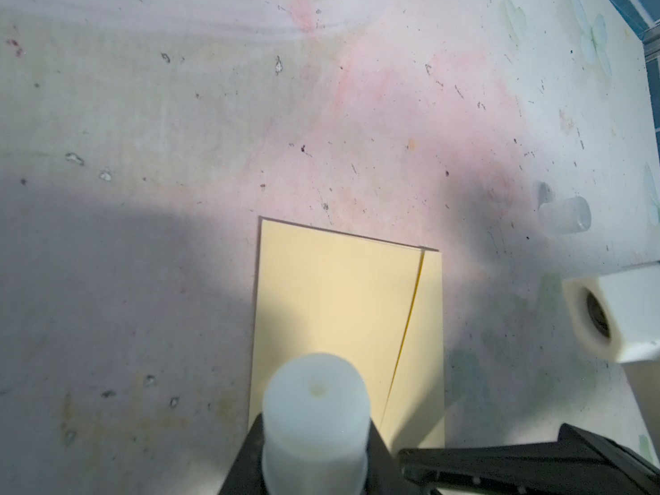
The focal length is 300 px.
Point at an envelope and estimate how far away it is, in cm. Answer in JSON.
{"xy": [347, 292], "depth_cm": 14.1}
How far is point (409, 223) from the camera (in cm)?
16.7
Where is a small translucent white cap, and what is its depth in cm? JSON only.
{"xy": [317, 398], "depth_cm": 6.3}
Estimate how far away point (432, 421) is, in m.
0.159
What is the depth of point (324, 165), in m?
0.143
